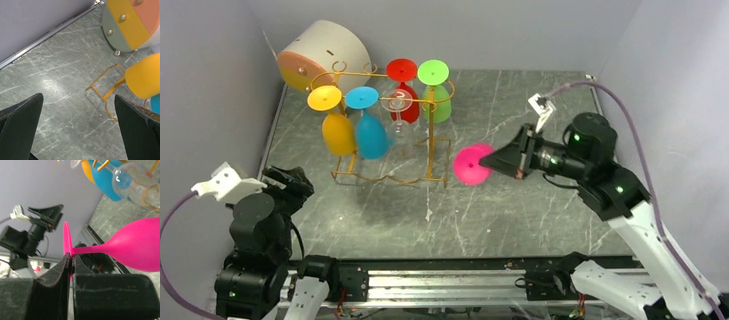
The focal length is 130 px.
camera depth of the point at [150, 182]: 10.0 in
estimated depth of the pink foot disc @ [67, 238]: 6.6 in
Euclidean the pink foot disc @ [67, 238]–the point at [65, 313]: 4.0 in
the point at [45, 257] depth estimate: 35.0 in
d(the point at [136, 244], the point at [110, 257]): 17.8 in
